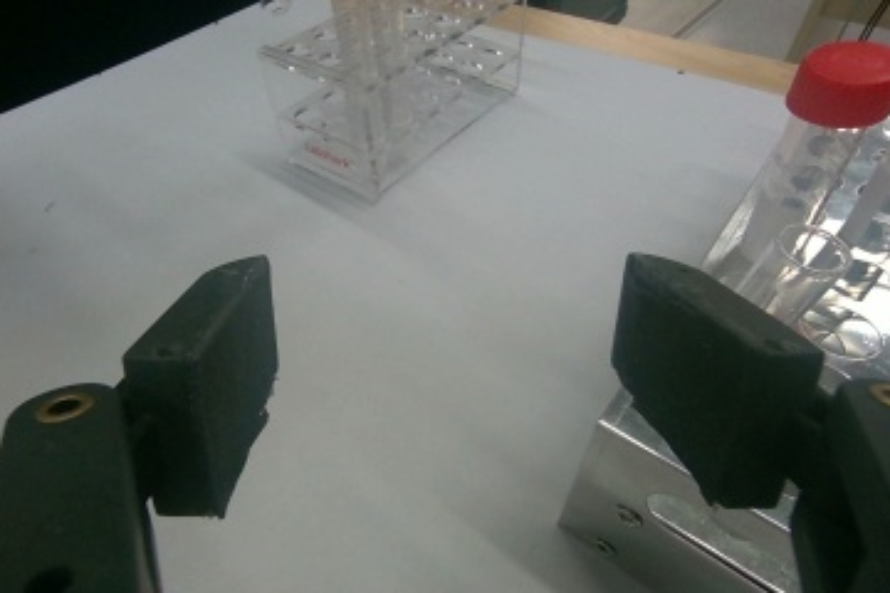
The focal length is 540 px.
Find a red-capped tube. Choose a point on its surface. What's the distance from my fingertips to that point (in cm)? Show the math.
Where the fingertips would meet: at (449, 327), depth: about 11.2 cm
Red-capped tube: at (846, 95), depth: about 12.0 cm
Forward = object depth - fingertip depth = 12.0 - 11.2 = 0.8 cm
Right of the fingertips: about 9.0 cm
Down from the fingertips: about -5.2 cm
Distance = sqrt(forward^2 + right^2 + down^2) = sqrt(0.8^2 + 9.0^2 + (-5.2)^2) = 10.4 cm
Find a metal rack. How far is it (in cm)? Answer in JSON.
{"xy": [651, 492], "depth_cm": 13.9}
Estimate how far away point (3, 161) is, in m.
0.374
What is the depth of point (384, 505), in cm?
19.7
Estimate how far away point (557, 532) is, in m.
0.186
